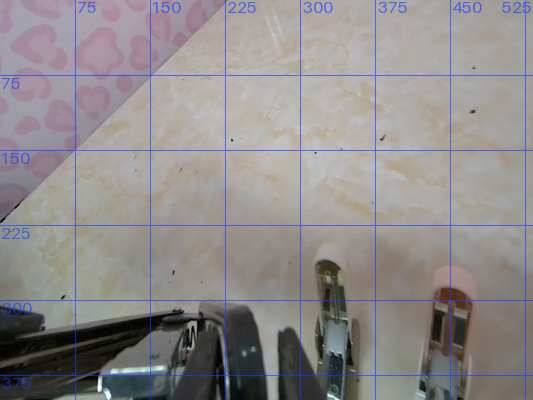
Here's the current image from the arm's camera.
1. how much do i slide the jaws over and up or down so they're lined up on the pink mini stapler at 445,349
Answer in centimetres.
right by 11.9, down by 9.4
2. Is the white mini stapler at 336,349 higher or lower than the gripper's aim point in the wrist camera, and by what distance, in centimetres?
down by 12.3
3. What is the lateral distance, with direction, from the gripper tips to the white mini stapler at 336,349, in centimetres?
right by 6.4
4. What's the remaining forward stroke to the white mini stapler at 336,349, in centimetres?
8.5
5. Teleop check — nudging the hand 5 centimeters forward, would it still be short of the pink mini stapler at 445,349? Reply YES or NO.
YES.
